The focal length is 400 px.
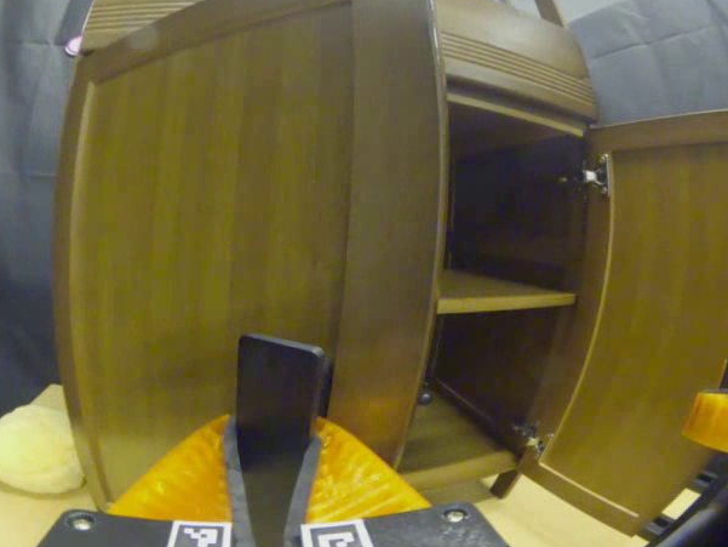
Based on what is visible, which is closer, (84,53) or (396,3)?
(396,3)

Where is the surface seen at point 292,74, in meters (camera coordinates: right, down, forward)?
(-0.030, -0.112, 0.167)

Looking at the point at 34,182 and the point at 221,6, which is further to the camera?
the point at 34,182

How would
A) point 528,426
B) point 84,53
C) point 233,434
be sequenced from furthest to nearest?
point 528,426 > point 84,53 > point 233,434

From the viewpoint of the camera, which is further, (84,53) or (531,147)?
(531,147)

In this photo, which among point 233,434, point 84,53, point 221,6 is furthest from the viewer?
point 84,53

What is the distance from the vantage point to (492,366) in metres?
0.630

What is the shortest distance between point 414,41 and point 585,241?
40.4 centimetres

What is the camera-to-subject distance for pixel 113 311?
234mm

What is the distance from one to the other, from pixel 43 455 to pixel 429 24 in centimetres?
63.6

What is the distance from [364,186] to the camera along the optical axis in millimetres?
159

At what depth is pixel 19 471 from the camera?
0.974 ft

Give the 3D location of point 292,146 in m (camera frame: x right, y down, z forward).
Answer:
(-0.032, -0.069, 0.173)

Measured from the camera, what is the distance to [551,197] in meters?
0.498

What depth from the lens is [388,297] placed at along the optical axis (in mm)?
160

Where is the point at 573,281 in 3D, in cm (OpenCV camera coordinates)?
(28.1, 2.0, 46.1)

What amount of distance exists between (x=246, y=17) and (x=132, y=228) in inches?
6.67

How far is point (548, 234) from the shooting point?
0.512 metres

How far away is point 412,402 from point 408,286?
2.22 inches

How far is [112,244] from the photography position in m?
0.226

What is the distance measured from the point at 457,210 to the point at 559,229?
29.4 centimetres

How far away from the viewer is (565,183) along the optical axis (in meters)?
0.466

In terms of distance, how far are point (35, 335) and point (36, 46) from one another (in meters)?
0.804
